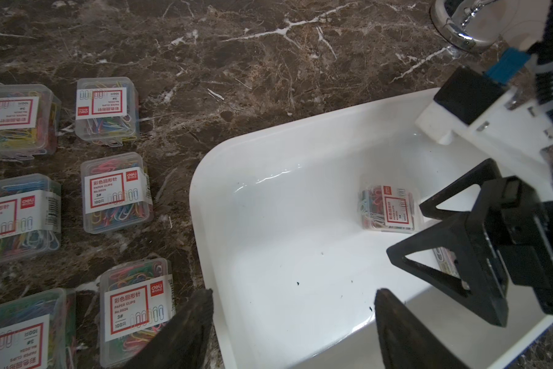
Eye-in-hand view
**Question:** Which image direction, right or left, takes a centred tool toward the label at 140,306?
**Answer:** left

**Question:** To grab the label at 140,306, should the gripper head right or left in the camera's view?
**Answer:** left

